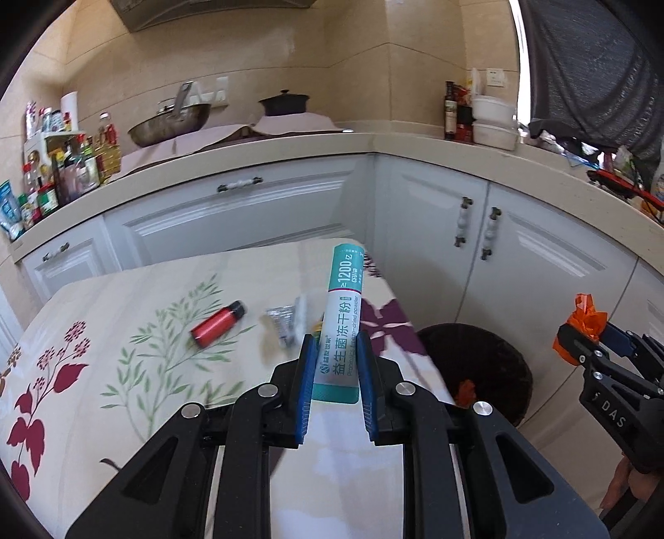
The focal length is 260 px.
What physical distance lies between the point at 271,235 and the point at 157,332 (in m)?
0.49

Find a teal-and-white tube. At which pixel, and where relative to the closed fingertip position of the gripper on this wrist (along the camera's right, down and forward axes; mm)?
(342, 314), offset (4, -16, -2)

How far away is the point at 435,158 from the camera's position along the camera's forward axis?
505mm

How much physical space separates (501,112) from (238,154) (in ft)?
2.82

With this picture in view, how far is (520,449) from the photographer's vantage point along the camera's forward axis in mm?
44

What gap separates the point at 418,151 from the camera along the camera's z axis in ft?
1.78

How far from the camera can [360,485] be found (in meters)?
0.13

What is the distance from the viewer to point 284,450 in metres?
0.16

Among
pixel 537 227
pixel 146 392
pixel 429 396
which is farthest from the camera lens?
pixel 537 227

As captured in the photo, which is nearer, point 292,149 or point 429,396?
point 429,396

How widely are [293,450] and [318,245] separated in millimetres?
332

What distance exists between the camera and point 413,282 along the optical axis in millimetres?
755

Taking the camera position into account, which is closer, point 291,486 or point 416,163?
point 291,486

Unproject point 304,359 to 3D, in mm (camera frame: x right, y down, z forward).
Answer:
(-12, 33, 99)

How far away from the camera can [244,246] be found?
67.8cm

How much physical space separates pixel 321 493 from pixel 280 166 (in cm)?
66.9

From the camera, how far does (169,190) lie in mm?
501

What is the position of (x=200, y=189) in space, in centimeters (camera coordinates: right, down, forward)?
(-33.5, -22.2, 54.2)
